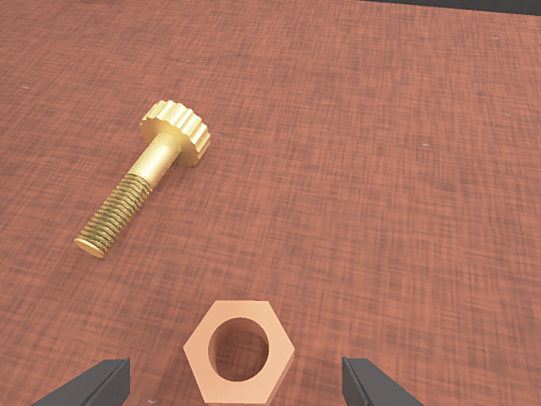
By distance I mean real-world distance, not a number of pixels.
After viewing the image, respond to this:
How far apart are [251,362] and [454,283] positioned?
0.341ft

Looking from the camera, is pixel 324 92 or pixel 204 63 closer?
pixel 324 92

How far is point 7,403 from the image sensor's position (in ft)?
0.513

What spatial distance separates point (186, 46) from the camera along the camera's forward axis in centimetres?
29.8

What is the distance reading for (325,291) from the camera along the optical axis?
0.180 metres

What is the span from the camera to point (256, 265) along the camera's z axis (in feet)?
0.619

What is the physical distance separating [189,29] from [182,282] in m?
0.227

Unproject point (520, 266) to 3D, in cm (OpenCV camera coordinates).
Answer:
(12.4, 3.1, 18.4)

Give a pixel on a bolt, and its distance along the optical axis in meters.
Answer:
[133, 190], 0.187 meters

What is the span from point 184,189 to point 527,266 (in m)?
0.185

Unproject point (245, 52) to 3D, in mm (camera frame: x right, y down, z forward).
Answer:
(-20, -118, 291)

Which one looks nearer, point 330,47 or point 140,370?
point 140,370

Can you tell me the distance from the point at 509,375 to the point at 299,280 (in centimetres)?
9.7

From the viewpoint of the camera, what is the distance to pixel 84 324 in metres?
0.174

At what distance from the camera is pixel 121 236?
201 mm

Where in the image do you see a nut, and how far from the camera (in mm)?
(221, 328), 156 mm

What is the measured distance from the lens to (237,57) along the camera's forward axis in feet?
0.945

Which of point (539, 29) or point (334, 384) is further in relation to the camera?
point (539, 29)

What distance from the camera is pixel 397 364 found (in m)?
0.160
